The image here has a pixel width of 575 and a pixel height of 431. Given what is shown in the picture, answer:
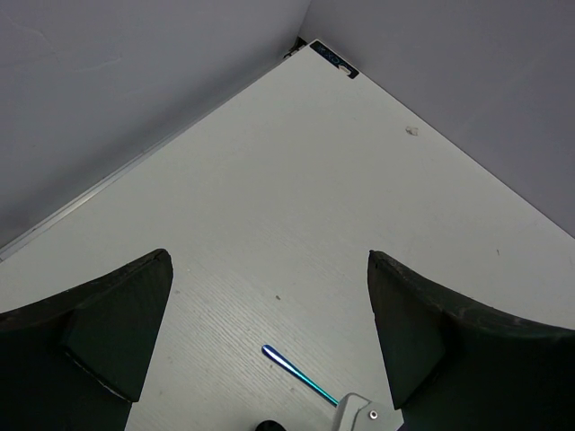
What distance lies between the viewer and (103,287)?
3.89 inches

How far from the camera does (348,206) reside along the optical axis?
540 mm

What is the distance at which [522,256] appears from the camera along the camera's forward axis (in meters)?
0.61

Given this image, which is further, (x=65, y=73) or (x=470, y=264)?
(x=470, y=264)

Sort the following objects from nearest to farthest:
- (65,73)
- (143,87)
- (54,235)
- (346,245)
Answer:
1. (65,73)
2. (54,235)
3. (143,87)
4. (346,245)

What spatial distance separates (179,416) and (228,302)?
0.414 ft

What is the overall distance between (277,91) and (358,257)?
319mm

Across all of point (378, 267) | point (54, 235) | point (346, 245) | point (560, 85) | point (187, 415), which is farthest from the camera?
point (560, 85)

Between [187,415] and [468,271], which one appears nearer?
[187,415]

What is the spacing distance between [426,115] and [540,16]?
0.736 ft

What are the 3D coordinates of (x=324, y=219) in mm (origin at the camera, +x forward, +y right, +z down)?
(515, 64, 1)

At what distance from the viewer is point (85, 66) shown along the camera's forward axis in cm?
34.2

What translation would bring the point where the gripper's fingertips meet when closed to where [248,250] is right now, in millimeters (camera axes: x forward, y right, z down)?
(306, -36, 23)

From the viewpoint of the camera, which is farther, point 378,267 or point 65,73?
point 65,73

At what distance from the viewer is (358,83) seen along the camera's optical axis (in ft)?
2.27

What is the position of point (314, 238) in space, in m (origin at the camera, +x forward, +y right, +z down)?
(0.495, 0.048, 0.027)

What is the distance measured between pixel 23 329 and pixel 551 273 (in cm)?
75.7

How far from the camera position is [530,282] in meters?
0.58

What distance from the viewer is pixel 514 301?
55.4cm

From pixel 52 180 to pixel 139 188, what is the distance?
0.314 ft

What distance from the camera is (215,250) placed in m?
0.44

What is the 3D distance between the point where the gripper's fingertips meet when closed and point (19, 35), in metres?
0.28

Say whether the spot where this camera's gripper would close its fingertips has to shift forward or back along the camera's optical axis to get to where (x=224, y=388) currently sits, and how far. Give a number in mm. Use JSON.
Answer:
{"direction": "forward", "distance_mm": 224}

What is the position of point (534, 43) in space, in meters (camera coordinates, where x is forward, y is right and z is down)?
(0.526, 0.382, -0.265)

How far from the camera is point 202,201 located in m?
0.47

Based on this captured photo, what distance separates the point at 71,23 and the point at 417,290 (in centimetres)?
35.2

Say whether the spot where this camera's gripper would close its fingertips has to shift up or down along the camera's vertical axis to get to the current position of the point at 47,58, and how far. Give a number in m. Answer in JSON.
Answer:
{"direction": "up", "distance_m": 0.156}
